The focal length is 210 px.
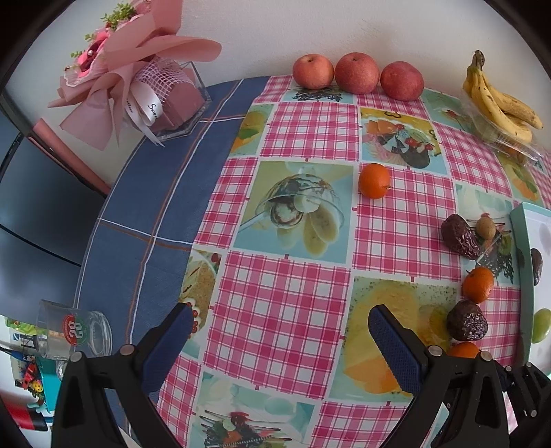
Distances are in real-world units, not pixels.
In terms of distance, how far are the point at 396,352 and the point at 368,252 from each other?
0.123 meters

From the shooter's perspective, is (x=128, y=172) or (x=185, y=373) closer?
(x=185, y=373)

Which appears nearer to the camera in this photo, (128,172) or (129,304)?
(129,304)

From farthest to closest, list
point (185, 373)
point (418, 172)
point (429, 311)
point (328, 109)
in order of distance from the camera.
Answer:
1. point (328, 109)
2. point (418, 172)
3. point (185, 373)
4. point (429, 311)

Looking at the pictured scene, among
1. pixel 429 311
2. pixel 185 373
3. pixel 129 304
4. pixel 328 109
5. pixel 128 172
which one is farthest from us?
pixel 128 172

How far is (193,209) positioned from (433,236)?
275 millimetres

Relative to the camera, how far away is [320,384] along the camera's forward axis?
0.496 feet

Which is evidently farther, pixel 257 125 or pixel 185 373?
pixel 257 125

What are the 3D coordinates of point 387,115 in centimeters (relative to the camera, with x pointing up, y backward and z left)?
(18.2, -23.4, -15.5)

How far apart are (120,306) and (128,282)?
0.038m

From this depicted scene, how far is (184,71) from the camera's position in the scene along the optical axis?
9.36 inches

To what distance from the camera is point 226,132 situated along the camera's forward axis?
289 millimetres

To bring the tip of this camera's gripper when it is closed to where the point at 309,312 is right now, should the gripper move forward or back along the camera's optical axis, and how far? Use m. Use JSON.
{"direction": "forward", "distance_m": 0.047}

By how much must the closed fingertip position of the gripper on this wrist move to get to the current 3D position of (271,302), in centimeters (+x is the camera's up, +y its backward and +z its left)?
(-1.9, -5.7, 0.7)

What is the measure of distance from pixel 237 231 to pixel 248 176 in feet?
0.235

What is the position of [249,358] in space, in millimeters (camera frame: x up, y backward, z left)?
(-106, -172, 27)

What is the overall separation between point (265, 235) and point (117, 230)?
0.261 metres

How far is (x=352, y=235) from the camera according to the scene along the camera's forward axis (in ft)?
0.633

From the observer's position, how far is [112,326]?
0.215 m

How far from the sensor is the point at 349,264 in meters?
0.183

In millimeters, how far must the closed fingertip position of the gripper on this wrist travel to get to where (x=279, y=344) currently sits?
68

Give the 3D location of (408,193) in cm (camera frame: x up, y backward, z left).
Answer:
(5.3, -19.3, -14.0)

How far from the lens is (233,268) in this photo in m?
0.206

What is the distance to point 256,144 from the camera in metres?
0.258

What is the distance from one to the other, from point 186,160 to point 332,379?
339 millimetres

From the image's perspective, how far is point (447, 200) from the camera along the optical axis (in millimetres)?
179

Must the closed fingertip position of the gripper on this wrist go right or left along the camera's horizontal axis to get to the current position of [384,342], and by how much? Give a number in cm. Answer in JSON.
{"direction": "right", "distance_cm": 5.0}
